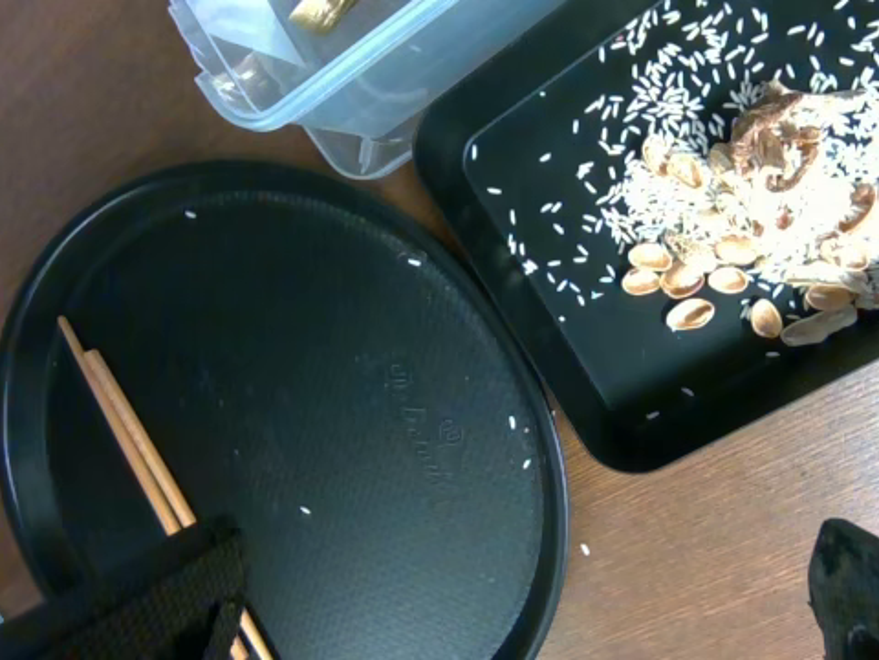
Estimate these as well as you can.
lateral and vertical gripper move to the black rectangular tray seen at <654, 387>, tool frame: 6 centimeters right, 8 centimeters down
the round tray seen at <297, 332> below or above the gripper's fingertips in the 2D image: Above
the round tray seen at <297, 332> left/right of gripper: Left
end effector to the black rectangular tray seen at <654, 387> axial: 18 centimeters
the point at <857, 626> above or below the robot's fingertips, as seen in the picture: Below
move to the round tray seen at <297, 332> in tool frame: 13 centimeters left, 7 centimeters down, 23 centimeters forward
